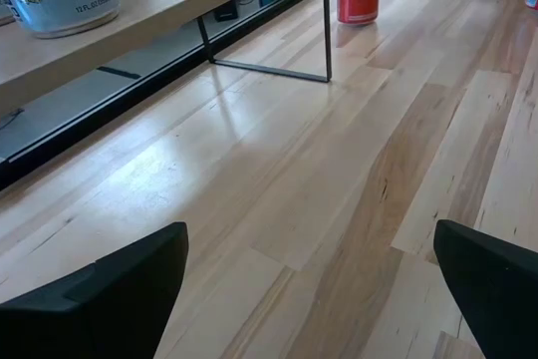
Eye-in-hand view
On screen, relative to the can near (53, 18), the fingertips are lower.
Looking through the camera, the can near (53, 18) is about 170 millimeters away.
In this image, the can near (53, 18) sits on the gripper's left.
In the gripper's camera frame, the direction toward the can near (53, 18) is up.
